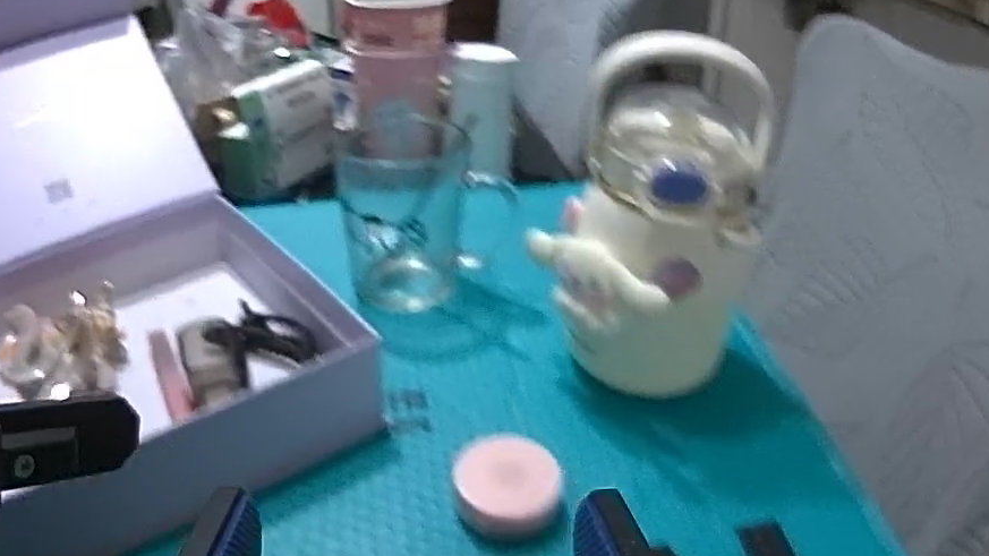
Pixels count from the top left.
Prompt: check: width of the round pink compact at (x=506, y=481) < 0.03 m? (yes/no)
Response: no

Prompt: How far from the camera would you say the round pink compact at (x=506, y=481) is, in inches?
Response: 12.3 in

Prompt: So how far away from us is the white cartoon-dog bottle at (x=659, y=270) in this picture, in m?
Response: 0.324 m

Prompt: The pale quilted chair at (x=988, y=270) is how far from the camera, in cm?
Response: 34.7 cm

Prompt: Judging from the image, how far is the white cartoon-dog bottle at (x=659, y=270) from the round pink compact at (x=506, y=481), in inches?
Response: 4.9 in

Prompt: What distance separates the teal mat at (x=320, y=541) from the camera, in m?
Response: 0.309 m

